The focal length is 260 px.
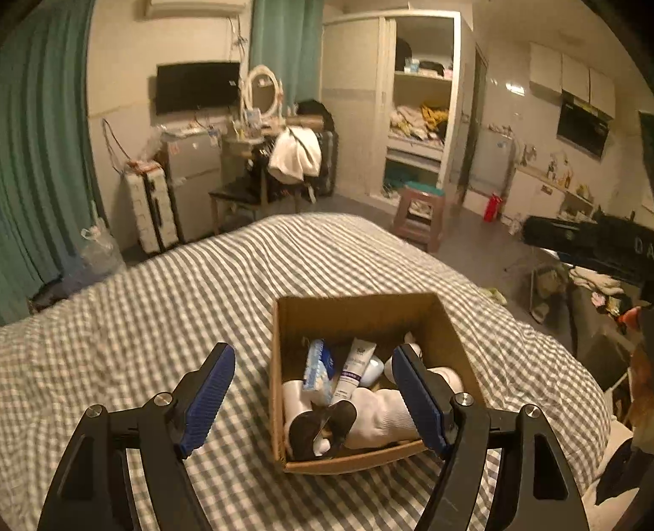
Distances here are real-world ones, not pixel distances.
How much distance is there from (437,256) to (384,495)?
1.904m

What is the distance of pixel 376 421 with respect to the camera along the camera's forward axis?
243 mm

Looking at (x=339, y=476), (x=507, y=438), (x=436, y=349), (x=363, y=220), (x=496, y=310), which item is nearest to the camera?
(x=507, y=438)

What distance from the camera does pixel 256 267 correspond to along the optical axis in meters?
0.493

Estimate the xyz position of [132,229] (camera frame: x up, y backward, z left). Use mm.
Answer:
(321, -1701, 1600)

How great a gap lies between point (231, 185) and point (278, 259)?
131.4 cm

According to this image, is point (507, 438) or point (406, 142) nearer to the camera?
point (507, 438)

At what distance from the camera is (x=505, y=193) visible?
259.7 centimetres

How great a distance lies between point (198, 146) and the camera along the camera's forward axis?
5.093ft

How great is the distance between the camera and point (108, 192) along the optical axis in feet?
4.674

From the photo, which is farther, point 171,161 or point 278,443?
point 171,161

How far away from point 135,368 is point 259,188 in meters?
1.321

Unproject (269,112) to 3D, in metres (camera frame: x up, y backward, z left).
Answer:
(1.445, -2.105, 0.514)

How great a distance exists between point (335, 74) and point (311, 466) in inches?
117.22

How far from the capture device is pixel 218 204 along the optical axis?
2099 millimetres

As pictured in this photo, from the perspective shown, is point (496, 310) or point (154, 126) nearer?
point (496, 310)

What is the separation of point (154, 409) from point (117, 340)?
0.357 m

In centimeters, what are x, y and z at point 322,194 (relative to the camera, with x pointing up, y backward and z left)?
(73.8, -263.6, 4.7)

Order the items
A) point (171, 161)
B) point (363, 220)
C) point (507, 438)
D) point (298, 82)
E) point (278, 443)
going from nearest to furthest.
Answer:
point (507, 438)
point (278, 443)
point (363, 220)
point (171, 161)
point (298, 82)

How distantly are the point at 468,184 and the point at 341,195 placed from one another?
1.655m

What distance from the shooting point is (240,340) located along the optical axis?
0.352 meters

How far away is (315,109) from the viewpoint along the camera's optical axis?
89.64 inches

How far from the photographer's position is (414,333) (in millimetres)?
370
